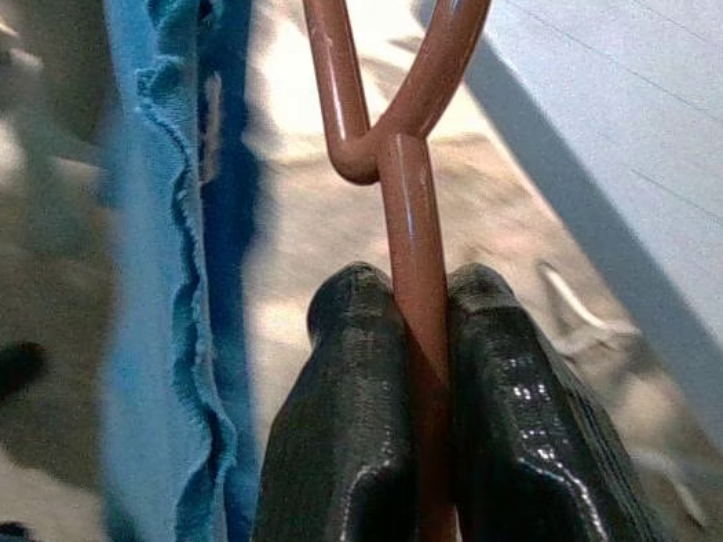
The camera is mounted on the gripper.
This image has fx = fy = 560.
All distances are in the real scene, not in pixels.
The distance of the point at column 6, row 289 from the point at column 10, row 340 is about 90 mm.
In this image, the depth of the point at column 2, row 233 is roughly 971 mm.
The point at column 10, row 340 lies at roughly 902 mm from the camera.
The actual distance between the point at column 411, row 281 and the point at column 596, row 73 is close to 390 mm.
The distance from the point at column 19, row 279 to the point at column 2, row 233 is 96 mm.
